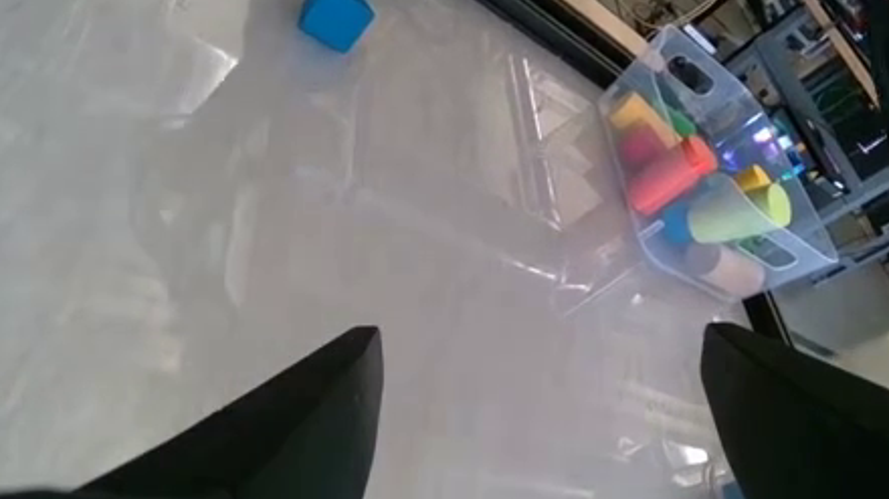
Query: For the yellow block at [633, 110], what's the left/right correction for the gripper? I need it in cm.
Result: Right: 10.8 centimeters.
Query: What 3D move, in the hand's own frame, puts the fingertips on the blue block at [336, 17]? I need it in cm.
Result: Left: 8.5 centimeters; up: 4.9 centimeters; forward: 25.9 centimeters.
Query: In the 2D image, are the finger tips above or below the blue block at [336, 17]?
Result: Below.
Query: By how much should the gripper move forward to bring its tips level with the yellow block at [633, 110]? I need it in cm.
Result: 42.5 centimeters.
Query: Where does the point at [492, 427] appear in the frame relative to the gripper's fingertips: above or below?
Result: Below.
